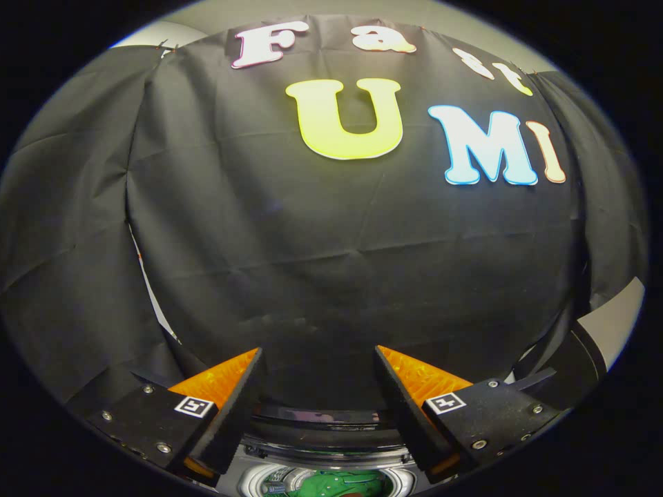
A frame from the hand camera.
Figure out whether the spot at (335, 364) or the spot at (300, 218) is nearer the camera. the spot at (300, 218)
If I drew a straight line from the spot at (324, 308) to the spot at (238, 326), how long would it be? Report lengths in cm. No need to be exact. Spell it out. twenty-six centimetres
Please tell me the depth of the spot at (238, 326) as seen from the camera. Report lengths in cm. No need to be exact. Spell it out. fifty-eight centimetres
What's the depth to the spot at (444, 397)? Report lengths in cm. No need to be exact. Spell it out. seven centimetres
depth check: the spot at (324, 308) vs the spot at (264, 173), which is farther the spot at (324, 308)
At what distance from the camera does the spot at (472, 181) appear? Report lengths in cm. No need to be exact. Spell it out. fifty-six centimetres
